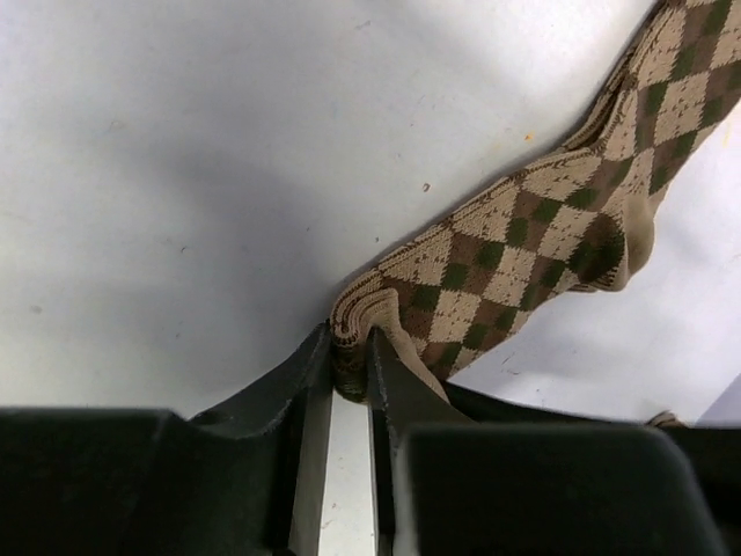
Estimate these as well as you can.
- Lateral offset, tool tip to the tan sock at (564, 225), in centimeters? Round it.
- Right 8 cm
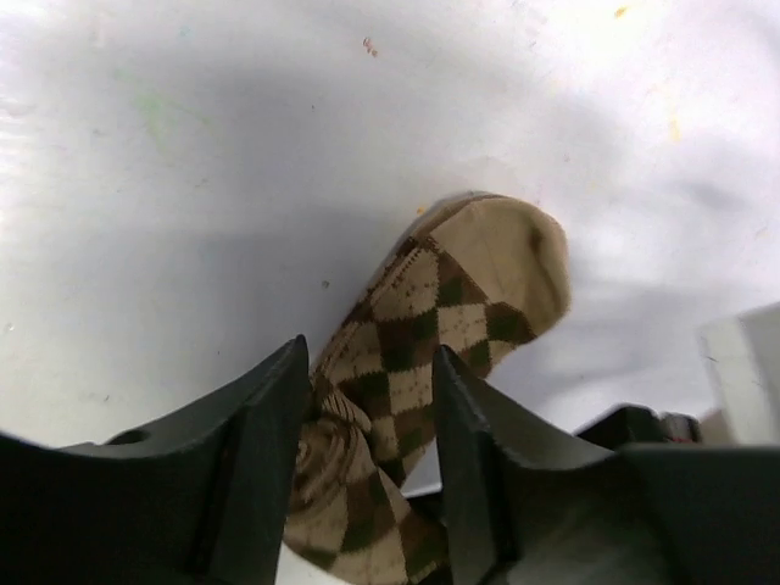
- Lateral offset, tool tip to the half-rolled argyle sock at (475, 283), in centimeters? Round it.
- Right 4 cm
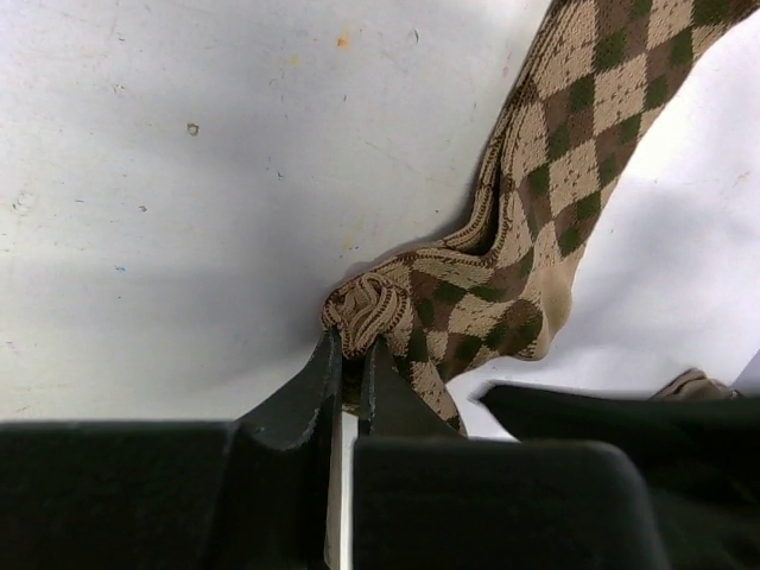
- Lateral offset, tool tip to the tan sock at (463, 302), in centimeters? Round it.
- Right 4 cm
